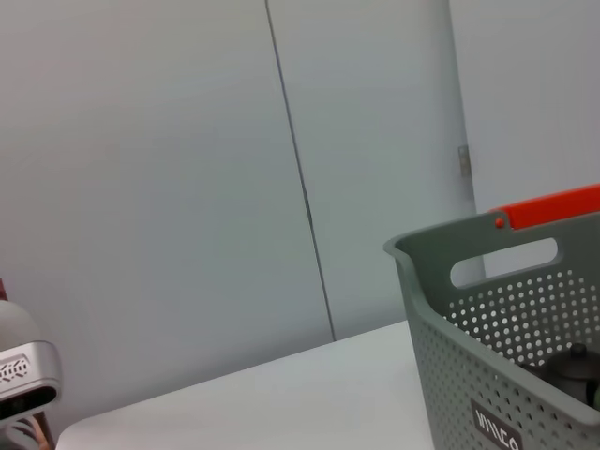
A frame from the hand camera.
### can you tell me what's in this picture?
a grey-green perforated basket with a red handle and something dark inside stands on a white surface in front of a pale panelled wall, with part of a white device at the left edge.

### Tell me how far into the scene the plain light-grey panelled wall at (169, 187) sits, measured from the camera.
0.75 m

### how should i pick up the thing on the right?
grip it by its handle or rim and keep it level so whatever is inside doesn't tip out.

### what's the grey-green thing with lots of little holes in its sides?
it's a plastic basket.

